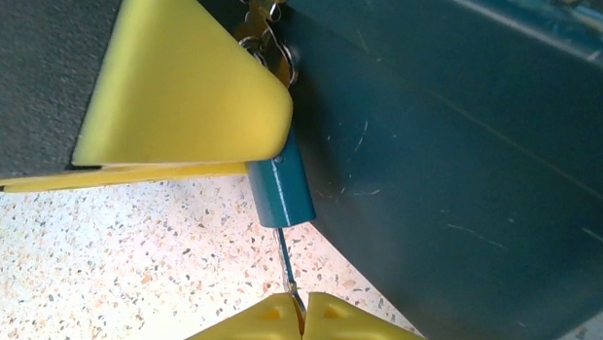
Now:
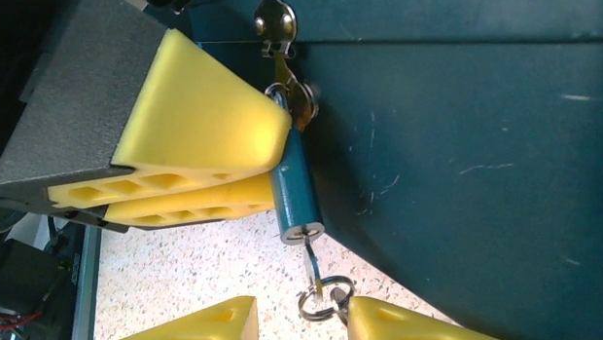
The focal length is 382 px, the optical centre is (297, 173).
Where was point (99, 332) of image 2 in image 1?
out of view
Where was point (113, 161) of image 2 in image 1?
moved
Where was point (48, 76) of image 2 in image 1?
out of view
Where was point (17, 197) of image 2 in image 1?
out of view
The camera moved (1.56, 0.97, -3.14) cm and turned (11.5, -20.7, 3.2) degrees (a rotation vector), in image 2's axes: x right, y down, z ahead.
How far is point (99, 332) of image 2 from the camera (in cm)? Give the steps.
Same point in image 1: out of view, so can't triangulate
Depth: about 31.7 cm
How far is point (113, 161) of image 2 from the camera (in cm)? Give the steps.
Same point in image 1: it moved, so can't triangulate
Depth: about 8.3 cm
